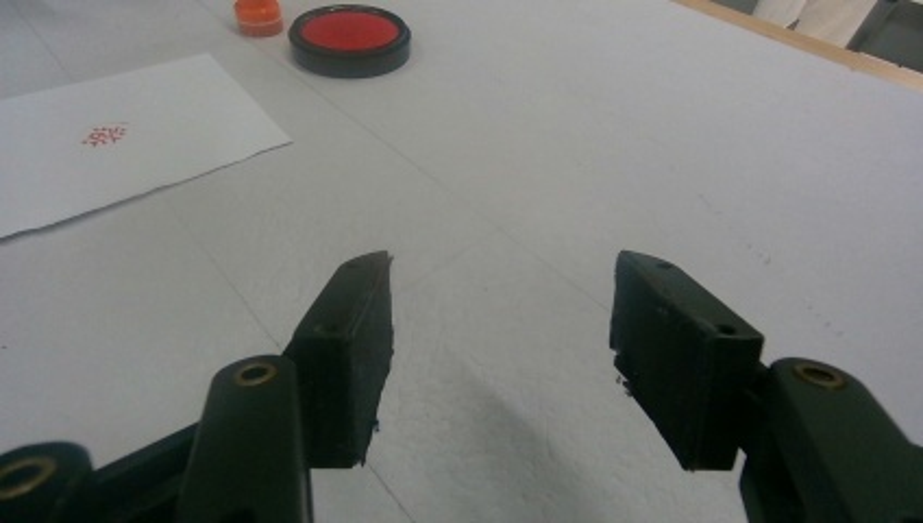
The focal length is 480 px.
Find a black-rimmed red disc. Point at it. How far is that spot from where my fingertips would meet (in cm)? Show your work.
Where the fingertips would meet: pixel (498, 288), depth ≈ 11.2 cm
Black-rimmed red disc: pixel (351, 38), depth ≈ 26.4 cm
Forward = object depth - fingertip depth = 26.4 - 11.2 = 15.2 cm
Right of the fingertips ≈ -7.0 cm
Down from the fingertips ≈ -13.1 cm
Distance = √(forward² + right² + down²) = √(15.2² + (-7.0)² + (-13.1)²) = 21.3 cm
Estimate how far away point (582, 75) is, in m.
0.28
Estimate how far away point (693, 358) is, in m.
0.07
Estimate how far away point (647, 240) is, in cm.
18.9
